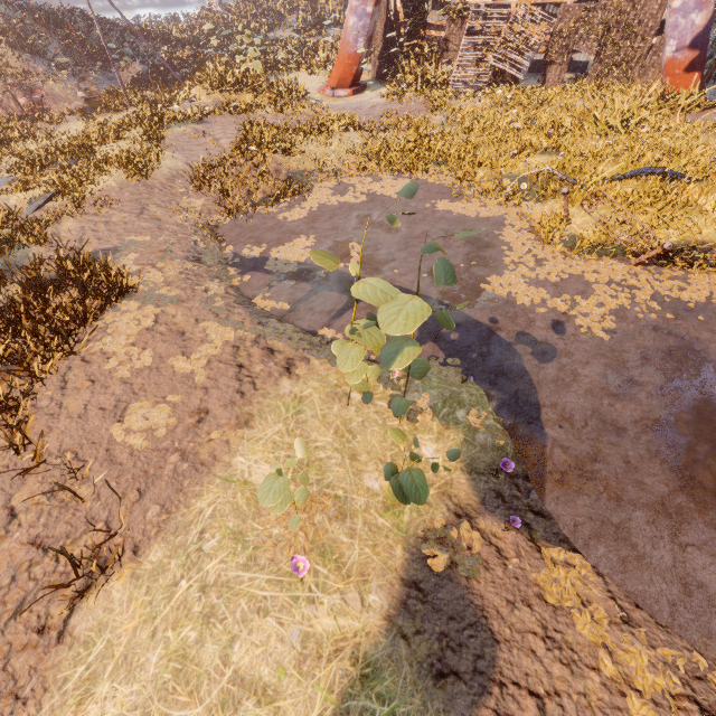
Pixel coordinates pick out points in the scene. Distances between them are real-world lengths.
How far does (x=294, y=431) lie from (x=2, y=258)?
860 centimetres

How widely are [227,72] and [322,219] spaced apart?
14414mm

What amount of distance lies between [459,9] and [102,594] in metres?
24.4

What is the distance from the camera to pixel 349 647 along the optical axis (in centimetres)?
329

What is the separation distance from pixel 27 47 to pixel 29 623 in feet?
110

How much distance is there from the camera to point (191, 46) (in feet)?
99.0

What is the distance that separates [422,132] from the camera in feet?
45.3

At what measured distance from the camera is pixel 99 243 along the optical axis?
8.55m

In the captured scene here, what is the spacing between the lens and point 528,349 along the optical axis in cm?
639

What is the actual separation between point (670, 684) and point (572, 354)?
4.38 metres

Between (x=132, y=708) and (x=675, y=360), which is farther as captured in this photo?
(x=675, y=360)

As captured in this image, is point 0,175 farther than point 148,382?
Yes

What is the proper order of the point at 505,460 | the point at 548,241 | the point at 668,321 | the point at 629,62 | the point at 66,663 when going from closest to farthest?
the point at 66,663
the point at 505,460
the point at 668,321
the point at 548,241
the point at 629,62

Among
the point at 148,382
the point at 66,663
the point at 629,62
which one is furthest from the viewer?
the point at 629,62

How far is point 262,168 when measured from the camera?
1114 cm

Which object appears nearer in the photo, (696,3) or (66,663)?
(66,663)

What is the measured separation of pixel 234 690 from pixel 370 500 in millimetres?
2122

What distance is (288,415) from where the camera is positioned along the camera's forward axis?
5.12 meters

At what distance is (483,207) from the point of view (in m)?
10.3

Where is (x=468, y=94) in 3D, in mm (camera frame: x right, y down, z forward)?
(5165, -12350, 16781)

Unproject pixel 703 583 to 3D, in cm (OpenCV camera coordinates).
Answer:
(376, 246, 390)

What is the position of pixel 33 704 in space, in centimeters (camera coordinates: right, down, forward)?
(-277, 295, 305)

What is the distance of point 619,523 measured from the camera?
14.3ft
